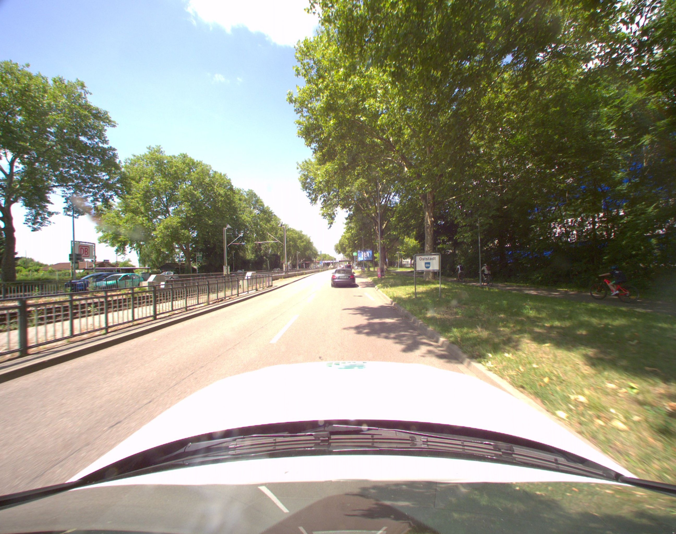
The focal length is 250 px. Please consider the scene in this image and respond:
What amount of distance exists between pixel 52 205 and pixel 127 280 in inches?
364

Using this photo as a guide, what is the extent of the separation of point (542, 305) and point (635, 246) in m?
10.6

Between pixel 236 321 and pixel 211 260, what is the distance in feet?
164

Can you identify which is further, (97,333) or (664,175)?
(664,175)

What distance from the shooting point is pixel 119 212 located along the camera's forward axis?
37.6 metres

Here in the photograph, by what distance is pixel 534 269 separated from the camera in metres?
21.1

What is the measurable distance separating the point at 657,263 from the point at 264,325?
19.3 meters

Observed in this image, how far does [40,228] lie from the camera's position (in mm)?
25915

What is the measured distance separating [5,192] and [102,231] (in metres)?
19.9

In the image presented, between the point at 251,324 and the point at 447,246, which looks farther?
the point at 447,246

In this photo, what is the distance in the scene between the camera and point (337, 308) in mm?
9443

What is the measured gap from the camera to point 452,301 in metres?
8.47

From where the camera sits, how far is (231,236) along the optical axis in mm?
55398

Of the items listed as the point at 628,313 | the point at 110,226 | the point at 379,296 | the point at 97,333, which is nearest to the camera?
the point at 97,333

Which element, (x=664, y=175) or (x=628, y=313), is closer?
(x=628, y=313)

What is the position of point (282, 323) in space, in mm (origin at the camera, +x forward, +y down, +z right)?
(7032, 1589, -1664)

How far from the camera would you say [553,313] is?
613 centimetres

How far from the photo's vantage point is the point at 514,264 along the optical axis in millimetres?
22981

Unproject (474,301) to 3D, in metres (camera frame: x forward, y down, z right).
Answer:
(8.69, 1.21, 4.53)

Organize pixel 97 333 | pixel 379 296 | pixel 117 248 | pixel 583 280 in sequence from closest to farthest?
pixel 97 333 → pixel 379 296 → pixel 583 280 → pixel 117 248

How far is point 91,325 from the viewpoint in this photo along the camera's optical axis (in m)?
6.48

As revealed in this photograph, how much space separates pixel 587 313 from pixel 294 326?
745 cm

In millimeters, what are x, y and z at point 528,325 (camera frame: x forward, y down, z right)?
(5080, 1184, 3725)
